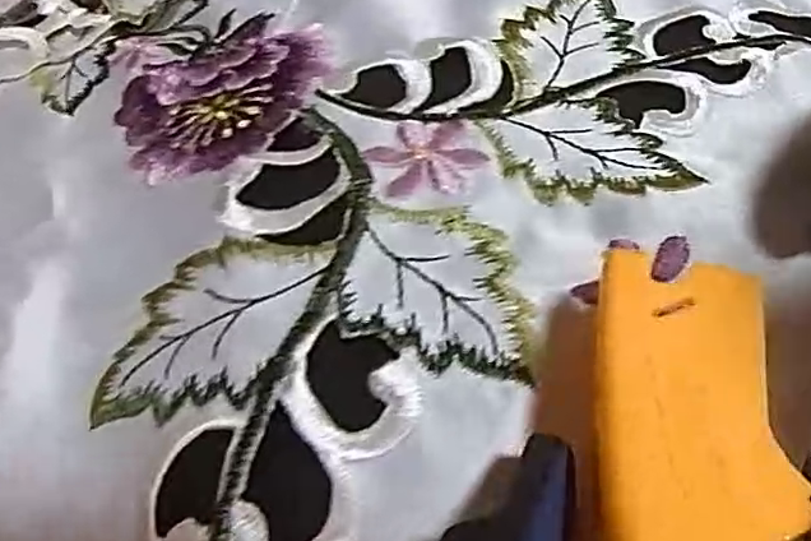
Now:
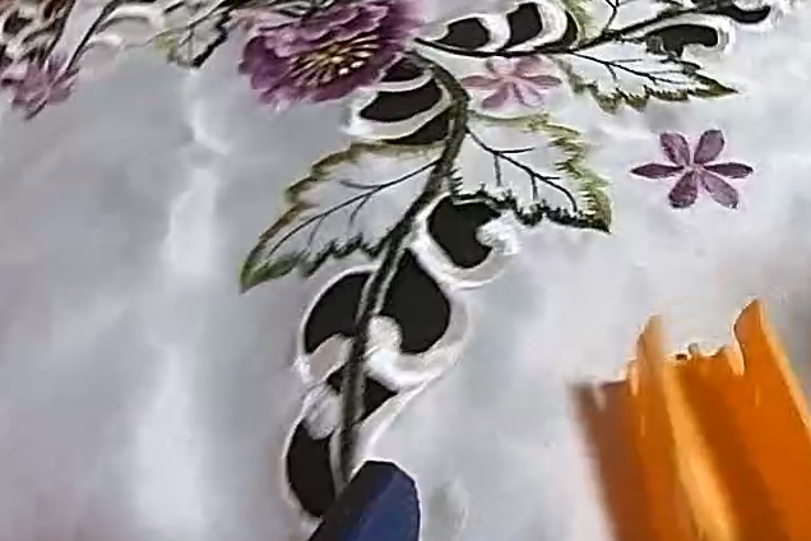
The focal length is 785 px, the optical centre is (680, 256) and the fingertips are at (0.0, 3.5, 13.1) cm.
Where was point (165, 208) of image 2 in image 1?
[7, 315]
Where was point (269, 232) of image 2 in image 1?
[123, 353]
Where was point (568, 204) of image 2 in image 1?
[486, 343]
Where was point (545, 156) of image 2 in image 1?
[461, 268]
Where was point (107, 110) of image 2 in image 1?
out of view
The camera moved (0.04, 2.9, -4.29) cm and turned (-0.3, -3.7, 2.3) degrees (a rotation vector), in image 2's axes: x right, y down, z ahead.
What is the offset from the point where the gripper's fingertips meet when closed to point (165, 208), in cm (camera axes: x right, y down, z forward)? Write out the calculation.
Same point in image 1: (7, 315)
Lens distortion: too large to triangulate
Depth ~ 17.8 cm
Right of the camera ~ -13.9 cm
Down from the camera ~ -1.3 cm
Offset = (right, down, depth) - fingertips = (-13.9, -1.3, 17.8) - (0.0, 3.5, 13.1) = (-13.9, -4.8, 4.7) cm
Would closing now pinch that exact spot? no
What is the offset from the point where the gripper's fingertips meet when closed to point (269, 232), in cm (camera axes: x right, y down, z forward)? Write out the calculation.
Same point in image 1: (123, 353)
Lens distortion: too large to triangulate
Depth ~ 17.5 cm
Right of the camera ~ -10.2 cm
Down from the camera ~ -0.6 cm
Offset = (right, down, depth) - fingertips = (-10.2, -0.6, 17.5) - (0.0, 3.5, 13.1) = (-10.2, -4.1, 4.4) cm
Would closing now pinch that exact spot? no
